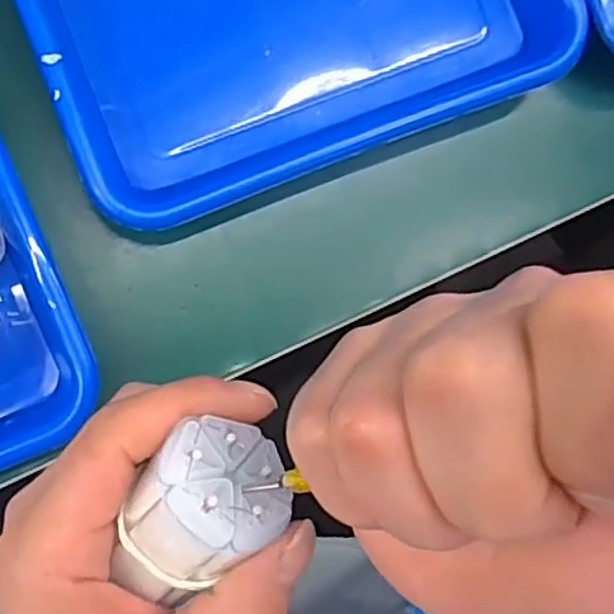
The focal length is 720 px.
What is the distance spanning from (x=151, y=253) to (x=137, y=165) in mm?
42

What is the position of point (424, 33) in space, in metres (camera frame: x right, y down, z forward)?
(0.055, -0.136, 0.375)

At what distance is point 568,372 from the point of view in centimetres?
12.6

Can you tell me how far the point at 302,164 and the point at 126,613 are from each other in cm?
21.5

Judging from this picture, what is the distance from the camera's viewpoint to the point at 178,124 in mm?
345

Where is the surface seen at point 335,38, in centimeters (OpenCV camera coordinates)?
(1.1, -13.3, 36.7)

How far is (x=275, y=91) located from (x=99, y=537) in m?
0.240

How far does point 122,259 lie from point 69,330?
49 millimetres

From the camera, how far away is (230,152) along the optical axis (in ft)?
1.129

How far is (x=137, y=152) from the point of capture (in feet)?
1.107

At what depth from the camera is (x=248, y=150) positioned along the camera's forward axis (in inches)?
13.55

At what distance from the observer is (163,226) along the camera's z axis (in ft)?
1.043

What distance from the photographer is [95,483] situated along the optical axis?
0.183 metres

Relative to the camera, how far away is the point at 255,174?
0.334 metres

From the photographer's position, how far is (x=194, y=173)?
338 mm

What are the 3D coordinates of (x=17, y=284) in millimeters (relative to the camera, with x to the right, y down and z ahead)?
(-137, -10, 318)
